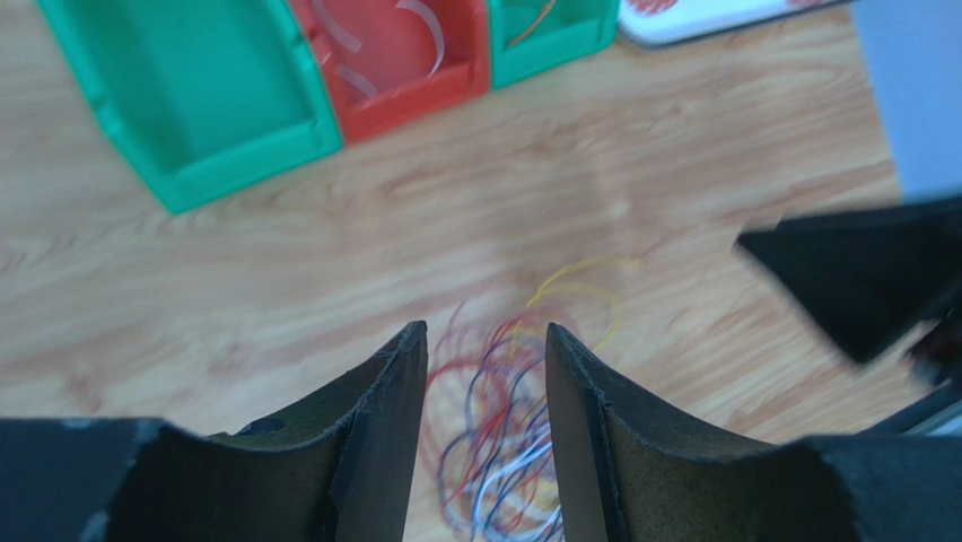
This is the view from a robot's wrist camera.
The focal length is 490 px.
Tool tip moves 10 centimetres along its heading. Still short of the green plastic bin at <199, 76> afterwards? Reply YES or NO.
Answer: YES.
Along the approach vector, what's the offset from the TCP to the red bin at <402, 50>, in cm? Spell it out.
Answer: Thirty centimetres.
what's the side-to-side gap from the fingers to the red bin at <402, 50>
Answer in cm. Spell it out.
Answer: Left seven centimetres.
Lateral offset direction of the green plastic bin at <199, 76> relative to the TCP: left or right?
Answer: Left.
